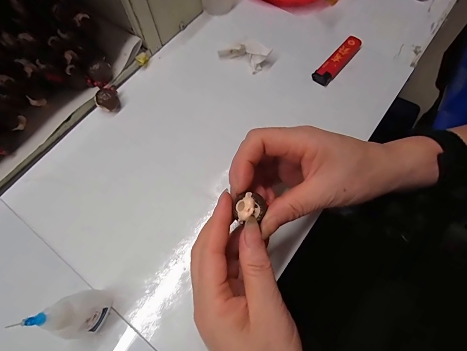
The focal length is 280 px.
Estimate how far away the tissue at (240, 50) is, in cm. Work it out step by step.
Endpoints: (219, 50), (261, 70)
Actual span ≈ 5.6 cm
Apparent span = √((261 − 219)² + (70 − 50)²) = 47 px
Depth = focal length × actual span ÷ apparent span = 280 × 5.6 ÷ 47 = 33.4 cm
